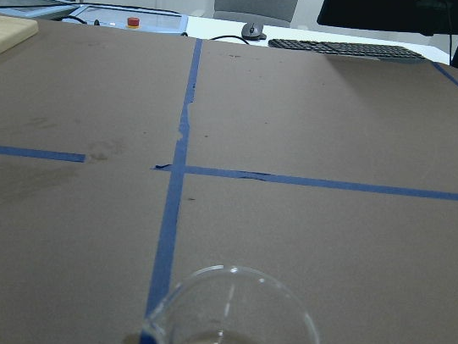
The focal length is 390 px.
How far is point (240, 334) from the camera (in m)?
0.185
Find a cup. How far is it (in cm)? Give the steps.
Pixel: (233, 309)
Endpoints: (155, 309), (305, 309)
Apparent size = 305 - 155 = 150 px
True size ≈ 7.7 cm
Depth = focal length · true size / apparent size = 390 · 7.7 / 150 = 20.0 cm
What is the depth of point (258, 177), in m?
0.307
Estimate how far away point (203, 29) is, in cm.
115.1
